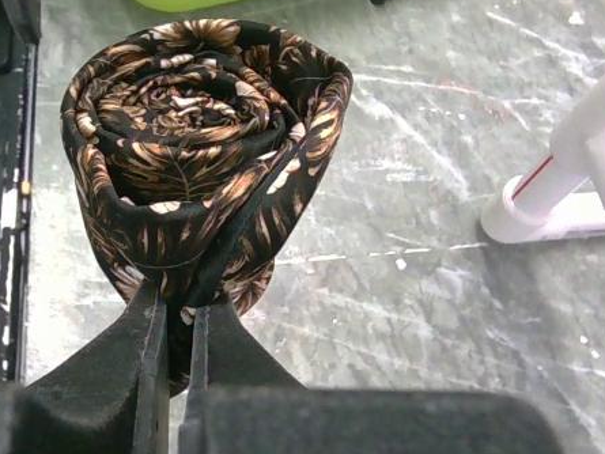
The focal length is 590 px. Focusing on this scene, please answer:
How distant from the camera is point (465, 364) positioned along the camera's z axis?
0.395 meters

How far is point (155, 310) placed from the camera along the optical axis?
0.365ft

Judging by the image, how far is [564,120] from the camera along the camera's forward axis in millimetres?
309

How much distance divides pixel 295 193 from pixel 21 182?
14.06 inches

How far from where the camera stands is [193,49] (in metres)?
0.155

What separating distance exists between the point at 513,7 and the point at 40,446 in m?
0.537

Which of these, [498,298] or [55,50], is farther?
[55,50]

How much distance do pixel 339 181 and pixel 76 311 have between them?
0.204 meters

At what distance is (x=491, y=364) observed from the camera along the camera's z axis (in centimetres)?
39.7

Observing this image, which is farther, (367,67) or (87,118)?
(367,67)

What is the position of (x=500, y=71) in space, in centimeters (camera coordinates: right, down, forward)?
(15.0, -12.0, 48.0)

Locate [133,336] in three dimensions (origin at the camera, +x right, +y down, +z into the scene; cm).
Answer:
(-2.9, 1.9, 9.7)

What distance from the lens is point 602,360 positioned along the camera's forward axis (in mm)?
406

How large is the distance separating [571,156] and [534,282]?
13.2cm

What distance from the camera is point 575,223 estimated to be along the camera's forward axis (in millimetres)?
404

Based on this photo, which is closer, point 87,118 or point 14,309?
point 87,118

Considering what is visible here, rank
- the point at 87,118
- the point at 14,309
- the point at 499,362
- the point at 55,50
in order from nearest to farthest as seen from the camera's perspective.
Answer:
1. the point at 87,118
2. the point at 14,309
3. the point at 499,362
4. the point at 55,50

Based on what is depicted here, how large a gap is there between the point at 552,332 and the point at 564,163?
0.137 metres

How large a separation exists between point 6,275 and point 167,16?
241 millimetres

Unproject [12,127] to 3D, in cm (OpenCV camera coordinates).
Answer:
(-22.0, -7.6, 42.0)

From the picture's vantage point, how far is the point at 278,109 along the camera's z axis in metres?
0.143

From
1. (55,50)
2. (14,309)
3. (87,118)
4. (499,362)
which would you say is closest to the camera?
(87,118)

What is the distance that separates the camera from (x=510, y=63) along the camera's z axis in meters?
0.483
